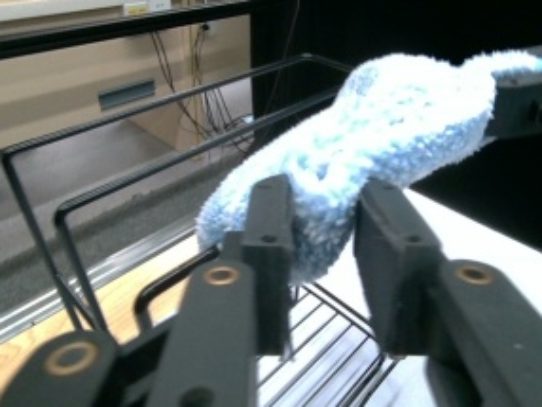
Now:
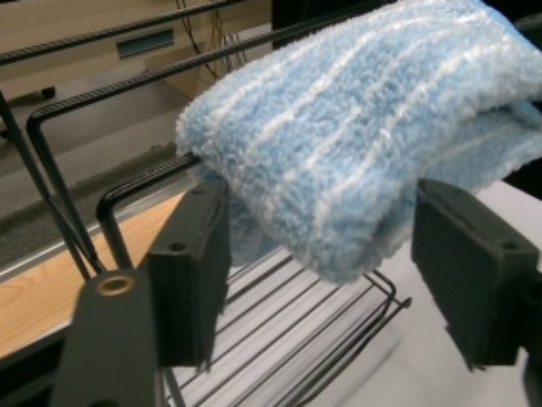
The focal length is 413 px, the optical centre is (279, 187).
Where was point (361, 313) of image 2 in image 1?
[358, 366]
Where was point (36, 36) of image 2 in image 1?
[18, 91]
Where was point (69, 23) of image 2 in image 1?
[51, 78]
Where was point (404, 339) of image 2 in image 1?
[402, 391]
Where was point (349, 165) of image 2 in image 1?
moved
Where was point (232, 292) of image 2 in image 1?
hidden
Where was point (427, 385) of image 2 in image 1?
out of view
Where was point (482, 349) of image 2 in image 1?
on the gripper
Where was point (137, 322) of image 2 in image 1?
on the gripper
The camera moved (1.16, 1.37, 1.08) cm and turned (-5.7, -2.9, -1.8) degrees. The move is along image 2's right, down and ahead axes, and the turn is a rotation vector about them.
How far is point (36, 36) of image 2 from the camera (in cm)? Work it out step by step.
Match in image 1: (18, 91)
Lens distortion: small
With the camera's turn undone = (18, 91) rotated by (5.7, 2.9, 1.8) degrees = (43, 42)
Disparity in x = 43 - 36 = 7 px, too small to triangulate
Depth by eye: about 118.0 cm
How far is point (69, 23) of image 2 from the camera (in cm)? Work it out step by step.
Match in image 1: (51, 78)
Lens distortion: small
With the camera's turn undone = (51, 78) rotated by (5.7, 2.9, 1.8) degrees = (75, 29)
Disparity in x = 75 - 69 = 6 px, too small to triangulate
Depth by eye: about 122.2 cm
